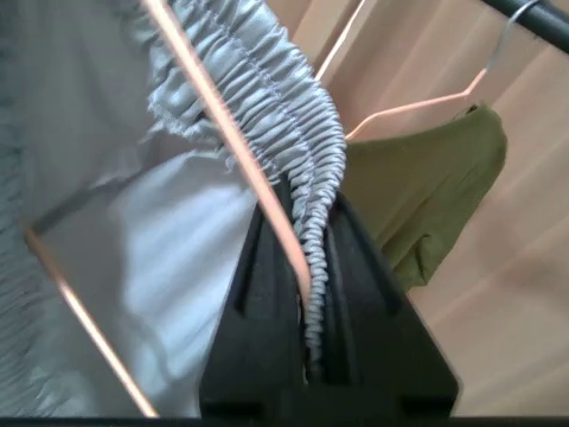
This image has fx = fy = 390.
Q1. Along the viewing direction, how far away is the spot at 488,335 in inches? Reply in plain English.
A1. Estimated at 27.6 in.

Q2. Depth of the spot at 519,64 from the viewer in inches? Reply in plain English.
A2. Its depth is about 19.8 in.

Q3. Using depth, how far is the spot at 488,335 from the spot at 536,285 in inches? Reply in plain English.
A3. The distance is about 5.4 in.

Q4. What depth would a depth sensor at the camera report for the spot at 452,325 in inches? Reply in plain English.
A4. About 28.8 in.

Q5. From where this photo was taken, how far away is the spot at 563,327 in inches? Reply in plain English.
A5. About 24.7 in.

